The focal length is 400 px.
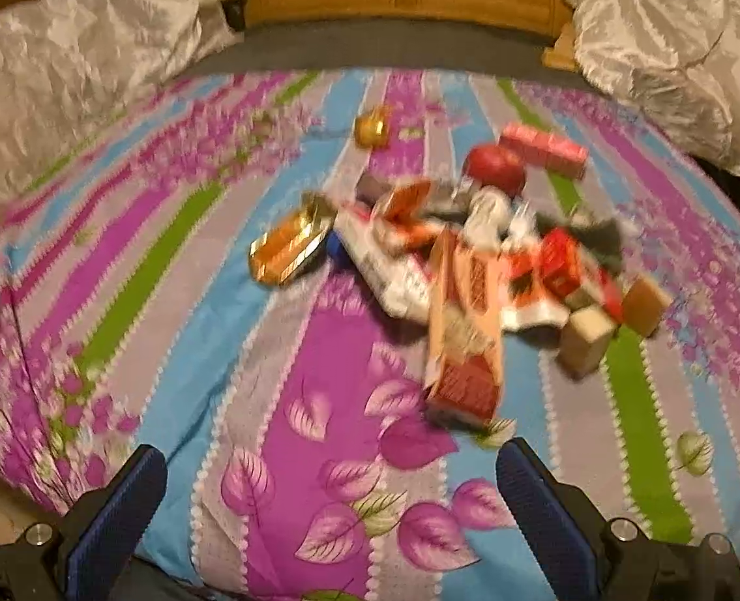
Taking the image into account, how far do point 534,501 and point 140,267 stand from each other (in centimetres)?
41.4

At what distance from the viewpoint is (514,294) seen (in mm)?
326

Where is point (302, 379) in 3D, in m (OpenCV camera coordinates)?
(-0.048, 0.056, 0.279)

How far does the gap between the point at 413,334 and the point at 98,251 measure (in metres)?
0.381

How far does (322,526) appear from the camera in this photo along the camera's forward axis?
202 mm

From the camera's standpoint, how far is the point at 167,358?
0.291 metres

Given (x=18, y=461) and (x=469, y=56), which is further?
(x=469, y=56)

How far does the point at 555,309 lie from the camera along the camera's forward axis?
0.294 m

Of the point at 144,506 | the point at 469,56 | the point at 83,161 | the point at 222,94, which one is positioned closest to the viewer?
the point at 144,506

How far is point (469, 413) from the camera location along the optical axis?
23.6cm

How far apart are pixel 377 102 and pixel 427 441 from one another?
64.8 cm

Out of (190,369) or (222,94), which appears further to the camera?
(222,94)

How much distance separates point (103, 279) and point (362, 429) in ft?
1.055

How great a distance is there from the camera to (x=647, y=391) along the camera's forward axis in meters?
0.269

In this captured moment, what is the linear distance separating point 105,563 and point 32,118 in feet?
4.375

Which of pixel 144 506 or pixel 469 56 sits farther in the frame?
pixel 469 56

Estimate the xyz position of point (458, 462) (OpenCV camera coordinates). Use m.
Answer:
(0.058, 0.100, 0.233)

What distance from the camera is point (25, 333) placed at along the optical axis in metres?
0.310

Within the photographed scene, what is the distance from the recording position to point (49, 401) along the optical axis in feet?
0.836

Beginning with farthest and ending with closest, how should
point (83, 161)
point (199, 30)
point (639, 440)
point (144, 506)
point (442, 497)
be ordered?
point (199, 30), point (83, 161), point (639, 440), point (442, 497), point (144, 506)

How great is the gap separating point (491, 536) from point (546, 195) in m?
0.422

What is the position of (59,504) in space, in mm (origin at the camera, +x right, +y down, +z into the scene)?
(-234, 152, 205)

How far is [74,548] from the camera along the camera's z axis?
0.170 feet
